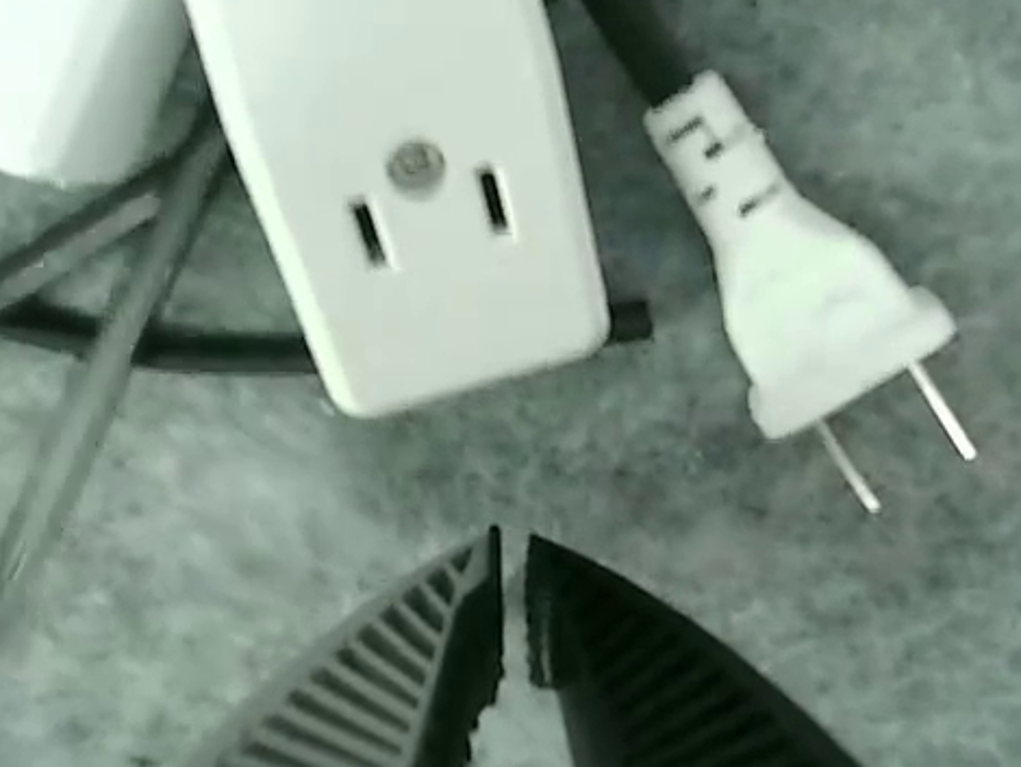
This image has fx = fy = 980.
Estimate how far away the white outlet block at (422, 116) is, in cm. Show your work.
True size ≈ 3.0 cm
Opposite edges: (240, 169), (561, 76)
Apparent size = √((561 - 240)² + (169 - 76)²) = 334 px
Depth = focal length × true size / apparent size = 980 × 3.0 / 334 = 8.8 cm
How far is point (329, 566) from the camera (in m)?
0.130
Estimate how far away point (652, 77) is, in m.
0.103
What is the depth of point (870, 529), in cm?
12.8
